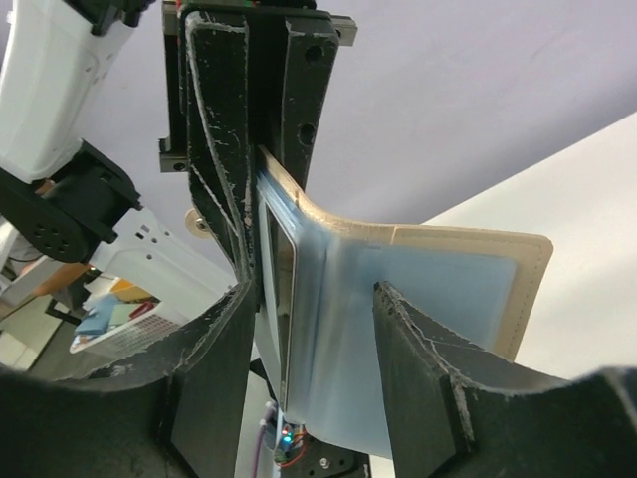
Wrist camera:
- Does the spot at <299, 319> sit beyond the 12cm mark from the camera?
- Yep.
- How far away from the viewer does the spot at <177, 400> sit in cm? Use a full sentence.
- The range from the camera to the spot at <177, 400> is 6.7cm.
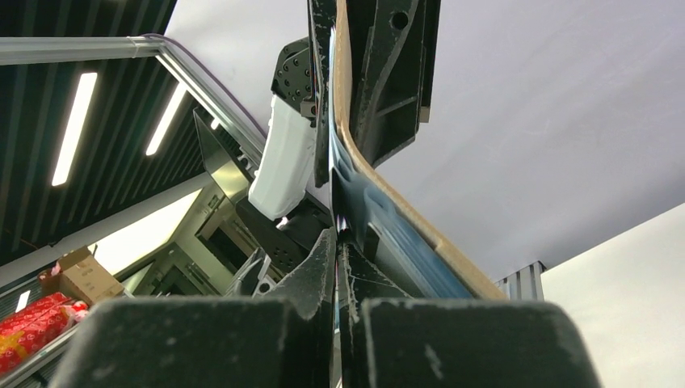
- Does the spot at <121, 140> sit beyond the 690cm mark from the camera?
- Nope.
- How far away from the viewer does the spot at <617, 283> sit in cm? Use a full sentence.
- The range from the camera to the spot at <617, 283> is 48.7cm.
